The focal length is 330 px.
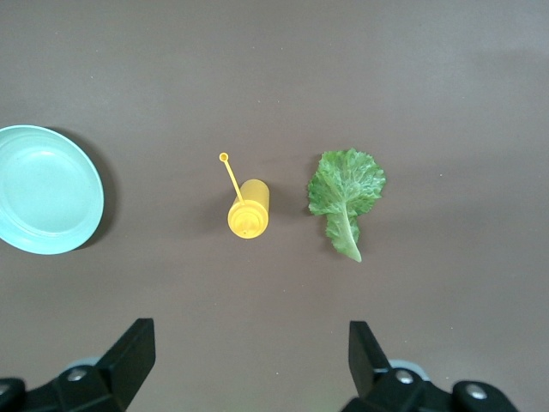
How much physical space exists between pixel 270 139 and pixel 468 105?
0.30 metres

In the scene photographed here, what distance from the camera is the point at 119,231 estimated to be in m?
0.54

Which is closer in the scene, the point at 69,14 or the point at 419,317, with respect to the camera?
the point at 69,14

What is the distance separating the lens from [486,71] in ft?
1.58

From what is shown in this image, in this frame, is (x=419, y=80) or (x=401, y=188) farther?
(x=401, y=188)

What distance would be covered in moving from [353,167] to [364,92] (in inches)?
4.39

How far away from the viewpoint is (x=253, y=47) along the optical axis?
18.53 inches

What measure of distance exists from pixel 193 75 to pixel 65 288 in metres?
0.42

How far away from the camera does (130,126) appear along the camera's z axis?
1.630 feet

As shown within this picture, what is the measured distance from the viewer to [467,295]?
57.4 cm

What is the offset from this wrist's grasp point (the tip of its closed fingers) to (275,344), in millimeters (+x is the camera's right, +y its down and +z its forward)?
(9, 187, 432)

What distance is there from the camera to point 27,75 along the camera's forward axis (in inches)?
18.79

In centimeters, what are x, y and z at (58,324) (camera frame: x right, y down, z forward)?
(-38.5, 20.6, 58.2)

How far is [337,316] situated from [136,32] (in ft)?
1.79

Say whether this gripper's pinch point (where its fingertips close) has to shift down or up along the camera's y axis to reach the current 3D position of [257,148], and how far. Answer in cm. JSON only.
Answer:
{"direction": "up", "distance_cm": 14.9}

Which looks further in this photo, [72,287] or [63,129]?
[72,287]

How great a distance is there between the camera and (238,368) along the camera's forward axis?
60.8 cm

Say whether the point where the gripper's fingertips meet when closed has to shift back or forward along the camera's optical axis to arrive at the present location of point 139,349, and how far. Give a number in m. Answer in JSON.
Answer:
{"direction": "back", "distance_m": 0.030}

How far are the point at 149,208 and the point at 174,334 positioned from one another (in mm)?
234

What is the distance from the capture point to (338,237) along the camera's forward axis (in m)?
0.52

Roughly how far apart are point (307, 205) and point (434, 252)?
23.0 cm

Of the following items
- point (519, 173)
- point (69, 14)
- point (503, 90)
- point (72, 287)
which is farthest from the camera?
point (72, 287)

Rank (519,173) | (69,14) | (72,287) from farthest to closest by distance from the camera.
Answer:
(72,287), (519,173), (69,14)

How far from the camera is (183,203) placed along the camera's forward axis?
0.53 m

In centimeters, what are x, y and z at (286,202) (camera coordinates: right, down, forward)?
(1.5, -0.8, 52.9)

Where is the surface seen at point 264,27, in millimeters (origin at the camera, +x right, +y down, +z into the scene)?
(-17, -253, 464)

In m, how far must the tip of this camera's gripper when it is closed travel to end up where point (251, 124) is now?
0.38
